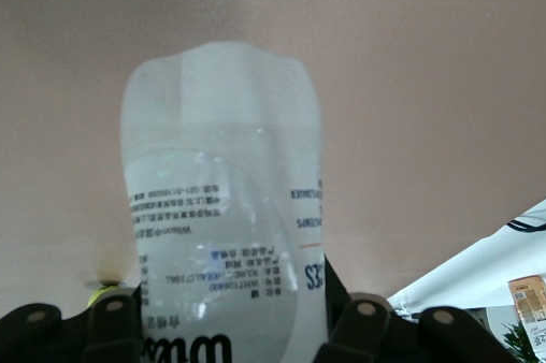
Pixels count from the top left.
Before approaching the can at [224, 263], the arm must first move 0.001 m to the left and 0.035 m up.
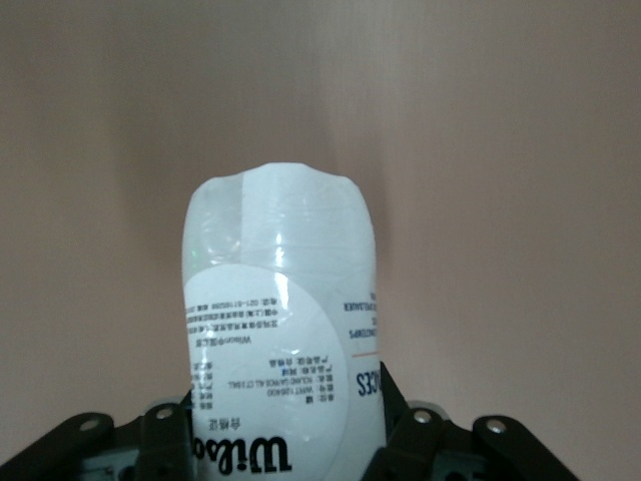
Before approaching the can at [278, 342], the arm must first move 0.001 m to the left and 0.043 m up.
